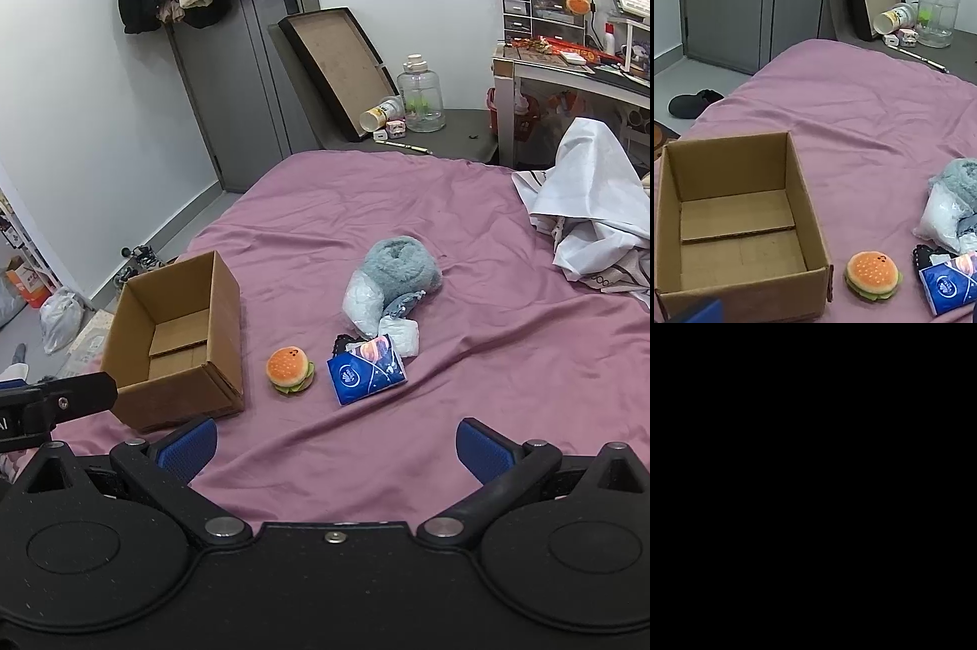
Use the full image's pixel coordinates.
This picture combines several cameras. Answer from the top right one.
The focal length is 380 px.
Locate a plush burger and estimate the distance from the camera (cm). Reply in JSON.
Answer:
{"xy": [873, 276], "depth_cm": 38.1}

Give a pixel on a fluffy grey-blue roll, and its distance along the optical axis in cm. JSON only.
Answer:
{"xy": [972, 185], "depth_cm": 43.6}

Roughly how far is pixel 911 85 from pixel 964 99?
11.0cm

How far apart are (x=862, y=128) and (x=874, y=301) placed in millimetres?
305

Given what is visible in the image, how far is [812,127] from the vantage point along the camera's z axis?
0.59 meters

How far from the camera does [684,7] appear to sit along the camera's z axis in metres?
1.61

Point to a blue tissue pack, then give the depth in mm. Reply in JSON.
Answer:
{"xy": [955, 282], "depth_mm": 366}

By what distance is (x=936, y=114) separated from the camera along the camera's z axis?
0.67 m

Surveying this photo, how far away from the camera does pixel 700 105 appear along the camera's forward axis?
135.4cm

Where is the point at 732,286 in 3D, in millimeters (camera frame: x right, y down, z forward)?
(-69, 99, 293)

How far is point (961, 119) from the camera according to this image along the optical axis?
0.65 metres

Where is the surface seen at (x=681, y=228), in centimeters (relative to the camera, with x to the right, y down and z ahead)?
(-16.2, 7.6, 43.7)

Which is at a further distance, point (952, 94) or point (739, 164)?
point (952, 94)

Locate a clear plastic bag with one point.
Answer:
(939, 216)

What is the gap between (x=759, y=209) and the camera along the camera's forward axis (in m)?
0.47

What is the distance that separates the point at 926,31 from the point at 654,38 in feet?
3.84

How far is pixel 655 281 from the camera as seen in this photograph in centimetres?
28.4

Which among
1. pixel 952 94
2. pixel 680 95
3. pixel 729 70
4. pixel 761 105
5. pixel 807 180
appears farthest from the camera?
pixel 729 70

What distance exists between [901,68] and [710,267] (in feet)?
1.88

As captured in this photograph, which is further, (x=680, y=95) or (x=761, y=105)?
(x=680, y=95)

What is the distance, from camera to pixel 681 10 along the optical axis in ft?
5.33
